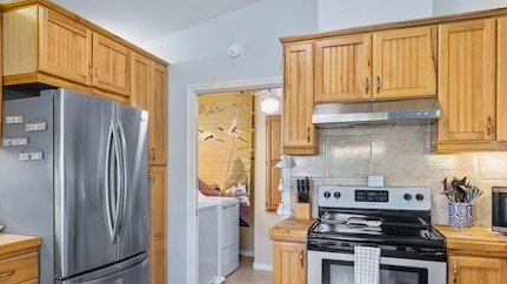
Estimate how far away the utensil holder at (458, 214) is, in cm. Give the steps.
Opposite edges: (460, 202), (460, 227)
True span ≈ 16.4 cm
Span in the image = 227 − 202 = 25 px
Focal length ≈ 380 px
Distance = focal length × true span / span in the image = 380 × 16.4 / 25 = 249.3 cm
